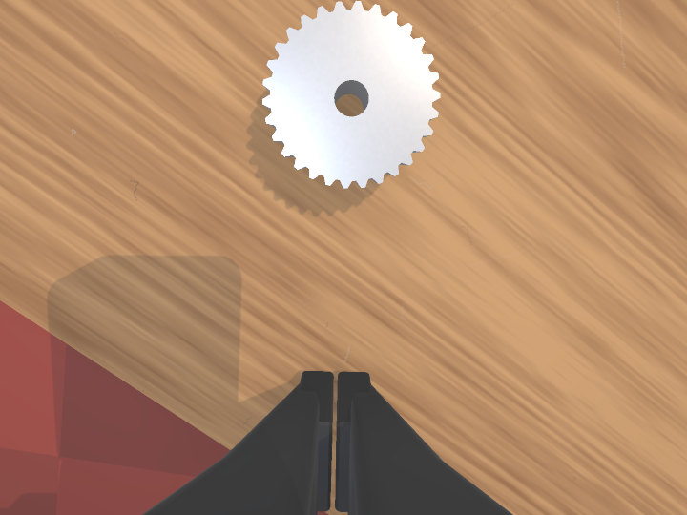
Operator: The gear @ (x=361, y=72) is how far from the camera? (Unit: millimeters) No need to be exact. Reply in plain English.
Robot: Estimated at 72 millimetres.
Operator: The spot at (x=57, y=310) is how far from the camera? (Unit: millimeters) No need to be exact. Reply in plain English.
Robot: Estimated at 96 millimetres.
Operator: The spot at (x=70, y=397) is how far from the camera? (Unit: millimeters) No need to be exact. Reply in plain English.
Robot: Estimated at 102 millimetres.
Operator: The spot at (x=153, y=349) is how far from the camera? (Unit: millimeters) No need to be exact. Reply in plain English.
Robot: Estimated at 98 millimetres.
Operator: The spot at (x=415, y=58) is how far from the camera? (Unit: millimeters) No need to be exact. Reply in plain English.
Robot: Estimated at 72 millimetres.
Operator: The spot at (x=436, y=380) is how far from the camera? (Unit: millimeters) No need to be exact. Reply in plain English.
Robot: Estimated at 101 millimetres.
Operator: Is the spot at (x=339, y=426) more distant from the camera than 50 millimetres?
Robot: Yes.
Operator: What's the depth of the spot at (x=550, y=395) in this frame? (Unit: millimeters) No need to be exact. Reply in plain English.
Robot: I'd say 102 millimetres.
